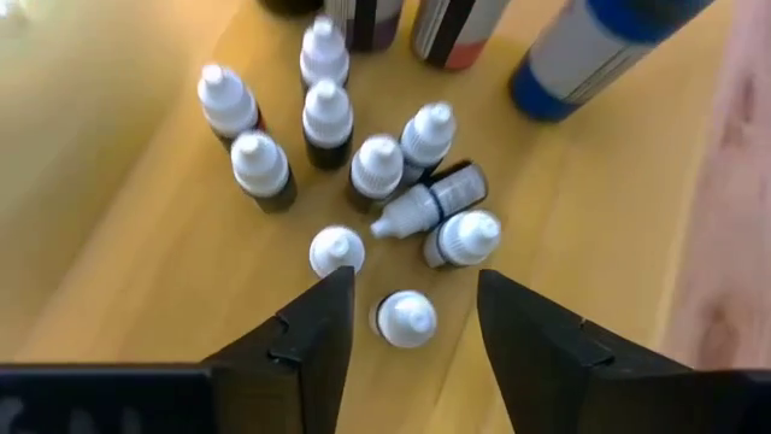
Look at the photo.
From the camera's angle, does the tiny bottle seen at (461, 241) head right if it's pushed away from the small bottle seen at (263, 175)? yes
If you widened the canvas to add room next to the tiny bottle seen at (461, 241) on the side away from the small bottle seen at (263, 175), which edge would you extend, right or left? right
